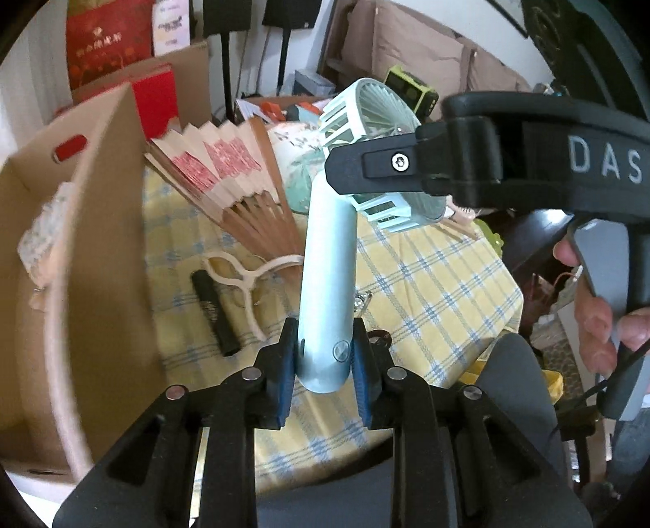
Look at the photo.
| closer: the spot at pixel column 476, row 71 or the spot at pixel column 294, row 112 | the spot at pixel column 294, row 112 |
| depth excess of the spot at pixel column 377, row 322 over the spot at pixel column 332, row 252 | 0.097 m |
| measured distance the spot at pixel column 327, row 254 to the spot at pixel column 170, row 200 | 0.214 m |
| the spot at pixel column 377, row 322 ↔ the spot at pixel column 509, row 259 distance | 1.408 m |
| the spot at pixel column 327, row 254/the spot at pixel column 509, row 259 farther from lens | the spot at pixel column 509, row 259 |
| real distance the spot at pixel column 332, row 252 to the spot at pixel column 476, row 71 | 1.521 m |
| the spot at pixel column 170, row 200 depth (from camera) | 0.227 m |
